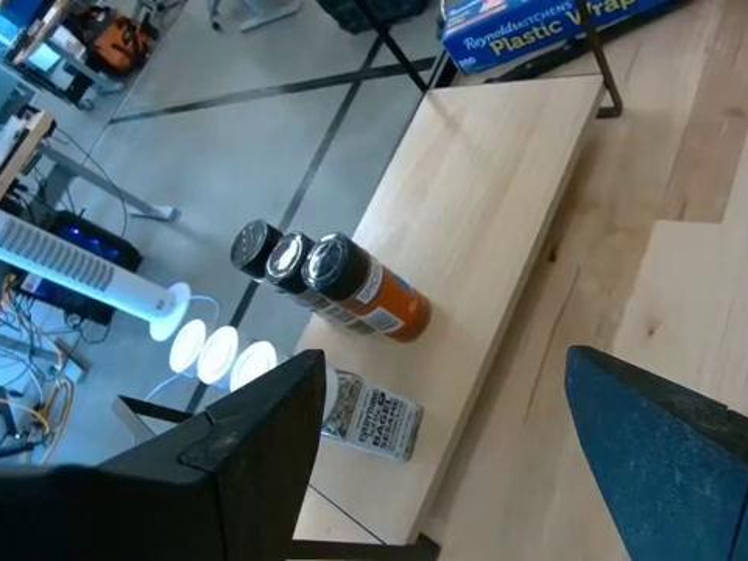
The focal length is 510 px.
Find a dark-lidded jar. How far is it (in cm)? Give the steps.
Pixel: (345, 273)
Edges: (353, 312), (383, 266)
Apparent size = sqrt((383 - 353)**2 + (312 - 266)**2) = 55 px
Real size ~ 3.9 cm
Depth = focal length * real size / apparent size = 510 * 3.9 / 55 = 36.2 cm
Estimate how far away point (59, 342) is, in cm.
286.1
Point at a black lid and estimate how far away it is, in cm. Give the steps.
Pixel: (257, 239)
Edges: (243, 271), (265, 221)
Apparent size = sqrt((265 - 243)**2 + (271 - 221)**2) = 55 px
Real size ~ 4.3 cm
Depth = focal length * real size / apparent size = 510 * 4.3 / 55 = 39.9 cm
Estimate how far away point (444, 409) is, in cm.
36.4
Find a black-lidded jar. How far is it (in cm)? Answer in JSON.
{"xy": [289, 254], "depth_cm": 37.3}
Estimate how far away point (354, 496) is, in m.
0.38
